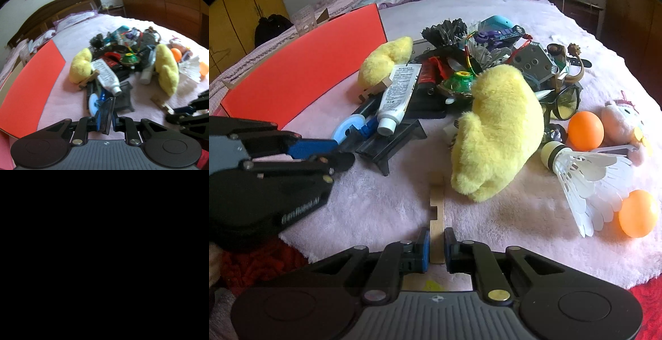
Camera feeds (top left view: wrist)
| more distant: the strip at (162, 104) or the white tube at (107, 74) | the white tube |
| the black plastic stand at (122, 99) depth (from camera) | 7.3 in |
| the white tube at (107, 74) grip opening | 1.5 in |
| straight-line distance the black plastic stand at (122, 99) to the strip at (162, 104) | 3.1 in |
